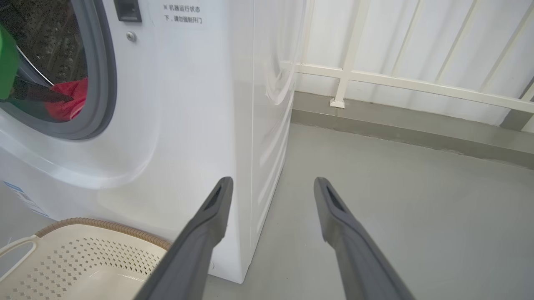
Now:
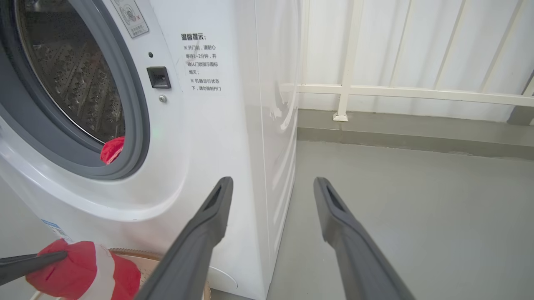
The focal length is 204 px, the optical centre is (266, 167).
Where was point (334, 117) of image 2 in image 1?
[331, 103]
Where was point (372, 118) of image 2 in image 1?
[369, 108]
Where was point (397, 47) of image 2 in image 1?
[404, 34]
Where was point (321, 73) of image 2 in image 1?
[322, 53]
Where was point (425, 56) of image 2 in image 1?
[431, 48]
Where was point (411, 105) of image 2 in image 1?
[409, 98]
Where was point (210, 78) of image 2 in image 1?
[188, 5]
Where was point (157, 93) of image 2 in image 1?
[125, 28]
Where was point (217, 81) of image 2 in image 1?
[197, 9]
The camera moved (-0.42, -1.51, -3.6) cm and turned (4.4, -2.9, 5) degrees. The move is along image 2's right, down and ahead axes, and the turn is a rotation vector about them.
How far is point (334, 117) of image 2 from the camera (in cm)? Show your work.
Same point in image 1: (331, 103)
Lens distortion: small
Corrected for the turn = (331, 103) rotated by (-4.4, 2.9, -5) degrees = (336, 113)
Shift in y = 113 − 117 = -4 px, too small to triangulate
Depth by eye ≈ 110.4 cm
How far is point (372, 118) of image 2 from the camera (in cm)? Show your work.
Same point in image 1: (369, 108)
Lens distortion: small
Corrected for the turn = (369, 108) rotated by (-4.4, 2.9, -5) degrees = (375, 114)
Shift in y = 114 − 118 = -4 px, too small to triangulate
Depth by eye ≈ 110.8 cm
